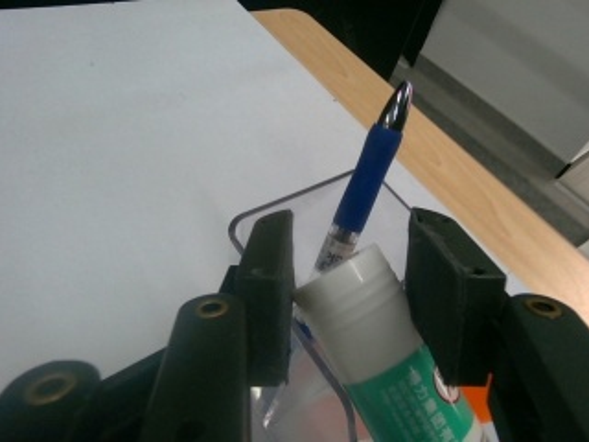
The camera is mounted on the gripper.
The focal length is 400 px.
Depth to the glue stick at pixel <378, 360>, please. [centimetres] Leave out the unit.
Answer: 9.0
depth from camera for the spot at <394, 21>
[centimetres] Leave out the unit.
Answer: 114.9
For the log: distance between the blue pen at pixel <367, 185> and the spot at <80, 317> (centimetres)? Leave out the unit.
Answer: 15.4
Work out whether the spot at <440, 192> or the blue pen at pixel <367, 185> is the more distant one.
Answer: spot at <440, 192>
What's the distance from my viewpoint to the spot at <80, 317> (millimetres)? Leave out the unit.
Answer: 198
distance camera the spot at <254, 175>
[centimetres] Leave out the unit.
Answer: 27.7
